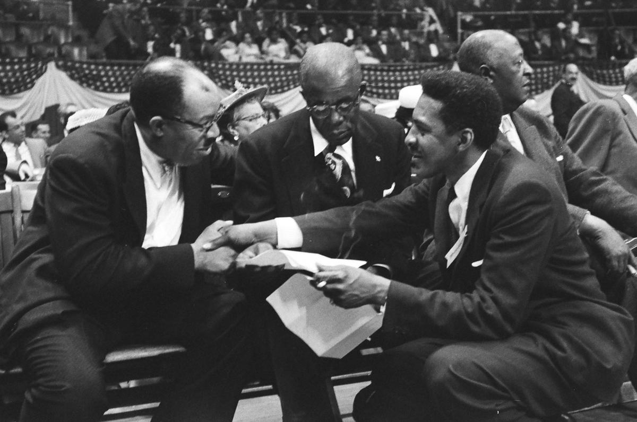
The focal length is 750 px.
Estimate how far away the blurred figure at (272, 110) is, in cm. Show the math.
Opposite edges: (265, 101), (273, 121)
Real size ≈ 27.1 cm
Apparent size = √((273 - 265)² + (121 - 101)²) = 22 px
Distance = focal length × real size / apparent size = 750 × 27.1 / 22 = 923.9 cm
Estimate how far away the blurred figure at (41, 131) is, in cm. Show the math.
Opposite edges: (46, 122), (46, 143)
Real size ≈ 29.9 cm
Apparent size = 143 - 122 = 21 px
Distance = focal length × real size / apparent size = 750 × 29.9 / 21 = 1067.9 cm
